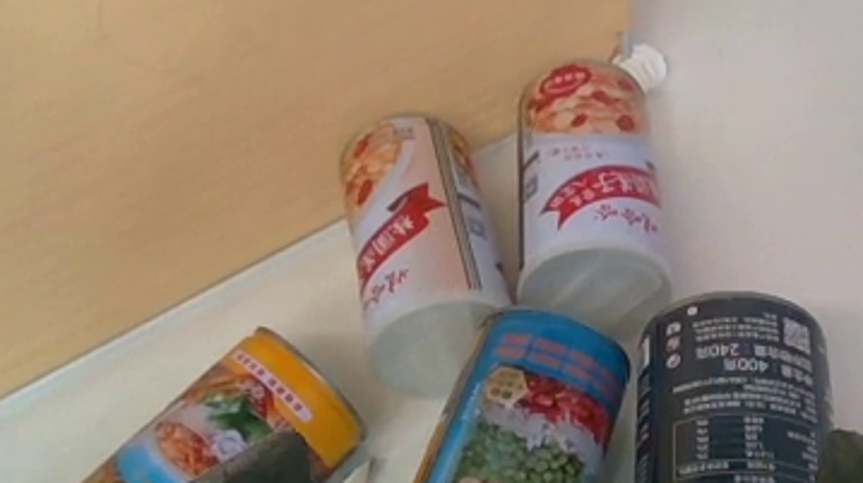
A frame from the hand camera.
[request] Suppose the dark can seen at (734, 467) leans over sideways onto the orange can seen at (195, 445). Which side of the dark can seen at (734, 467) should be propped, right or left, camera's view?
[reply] left
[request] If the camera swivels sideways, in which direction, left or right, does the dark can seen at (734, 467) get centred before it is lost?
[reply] right
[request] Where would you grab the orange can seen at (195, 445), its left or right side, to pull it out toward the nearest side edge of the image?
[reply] left
